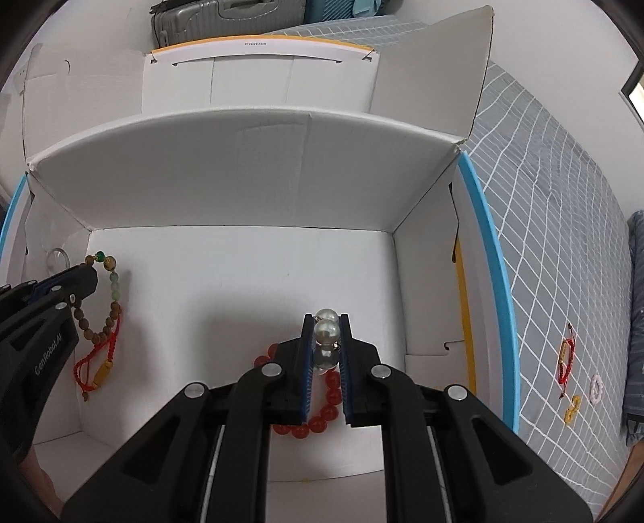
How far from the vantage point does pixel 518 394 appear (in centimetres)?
8.1

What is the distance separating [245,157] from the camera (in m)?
0.133

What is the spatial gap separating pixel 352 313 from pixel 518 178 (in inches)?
17.39

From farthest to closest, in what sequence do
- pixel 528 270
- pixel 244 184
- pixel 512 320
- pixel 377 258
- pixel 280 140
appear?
pixel 528 270 → pixel 377 258 → pixel 244 184 → pixel 280 140 → pixel 512 320

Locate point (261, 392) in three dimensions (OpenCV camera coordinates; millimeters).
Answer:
(-20, 38, 64)

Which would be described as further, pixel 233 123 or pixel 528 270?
pixel 528 270

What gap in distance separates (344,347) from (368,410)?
31 millimetres

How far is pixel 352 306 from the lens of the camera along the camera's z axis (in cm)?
20.1

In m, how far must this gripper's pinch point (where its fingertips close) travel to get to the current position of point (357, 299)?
0.078

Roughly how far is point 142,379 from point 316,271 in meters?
0.181

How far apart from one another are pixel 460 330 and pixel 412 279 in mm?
72

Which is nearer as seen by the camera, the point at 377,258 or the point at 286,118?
the point at 286,118

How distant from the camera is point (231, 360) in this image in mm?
169

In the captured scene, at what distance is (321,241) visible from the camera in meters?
0.217

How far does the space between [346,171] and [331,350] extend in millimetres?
108

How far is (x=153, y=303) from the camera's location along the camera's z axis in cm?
17.0

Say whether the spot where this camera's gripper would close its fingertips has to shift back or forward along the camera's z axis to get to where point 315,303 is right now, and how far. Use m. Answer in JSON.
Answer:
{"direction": "forward", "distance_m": 0.068}

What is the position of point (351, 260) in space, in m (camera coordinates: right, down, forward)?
(0.020, -0.002, 0.216)

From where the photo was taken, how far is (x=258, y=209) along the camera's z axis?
18.7 centimetres

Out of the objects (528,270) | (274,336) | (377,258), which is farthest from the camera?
(528,270)

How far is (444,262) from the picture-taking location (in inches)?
5.82

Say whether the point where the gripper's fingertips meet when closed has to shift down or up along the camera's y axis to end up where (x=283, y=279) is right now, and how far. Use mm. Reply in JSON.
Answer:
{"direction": "up", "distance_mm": 23}

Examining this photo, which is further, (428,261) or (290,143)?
(428,261)

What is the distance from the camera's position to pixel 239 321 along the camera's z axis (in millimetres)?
181

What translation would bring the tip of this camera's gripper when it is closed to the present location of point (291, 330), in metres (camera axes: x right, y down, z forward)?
(-0.030, 0.016, 0.057)

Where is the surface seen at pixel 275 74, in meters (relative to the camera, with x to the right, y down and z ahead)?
(-0.072, -0.252, 0.256)

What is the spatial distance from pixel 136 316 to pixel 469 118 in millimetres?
291
